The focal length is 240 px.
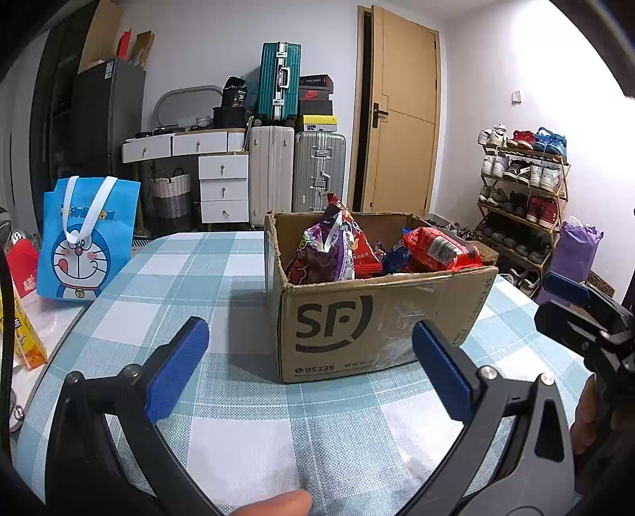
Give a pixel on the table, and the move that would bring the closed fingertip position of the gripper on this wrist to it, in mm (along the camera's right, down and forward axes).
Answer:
(238, 437), offset (-64, 135, 35)

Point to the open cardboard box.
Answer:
[357,318]

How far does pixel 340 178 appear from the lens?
2161mm

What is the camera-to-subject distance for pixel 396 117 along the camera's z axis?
8.060ft

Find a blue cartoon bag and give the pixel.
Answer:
(85, 242)

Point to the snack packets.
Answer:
[381, 246]

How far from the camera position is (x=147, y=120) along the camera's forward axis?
187.6 centimetres

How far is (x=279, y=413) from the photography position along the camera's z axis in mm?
195

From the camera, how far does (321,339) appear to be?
7.95 inches

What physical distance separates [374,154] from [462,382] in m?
2.880

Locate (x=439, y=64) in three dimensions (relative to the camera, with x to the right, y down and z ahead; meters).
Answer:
(1.726, -2.474, 2.210)

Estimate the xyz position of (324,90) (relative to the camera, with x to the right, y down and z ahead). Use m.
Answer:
(0.138, -1.473, 1.926)

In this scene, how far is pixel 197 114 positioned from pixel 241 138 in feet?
2.212

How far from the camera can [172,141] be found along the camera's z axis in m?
1.747

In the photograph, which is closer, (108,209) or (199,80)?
(108,209)

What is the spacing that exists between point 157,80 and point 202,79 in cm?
51.2

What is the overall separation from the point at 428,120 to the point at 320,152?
67.90 inches

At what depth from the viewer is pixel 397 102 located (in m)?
2.383

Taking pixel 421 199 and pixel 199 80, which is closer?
pixel 199 80

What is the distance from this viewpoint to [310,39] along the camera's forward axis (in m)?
1.963

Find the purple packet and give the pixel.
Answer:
(326, 254)
